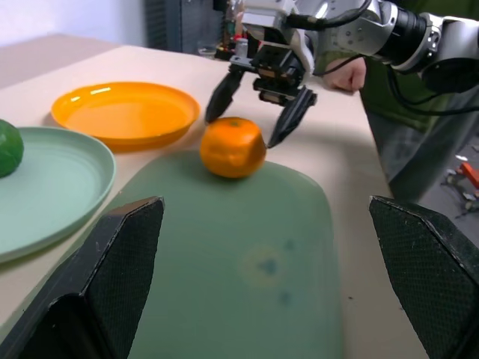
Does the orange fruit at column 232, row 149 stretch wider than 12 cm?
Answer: No.
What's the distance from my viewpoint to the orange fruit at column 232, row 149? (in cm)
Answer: 28.8 cm.
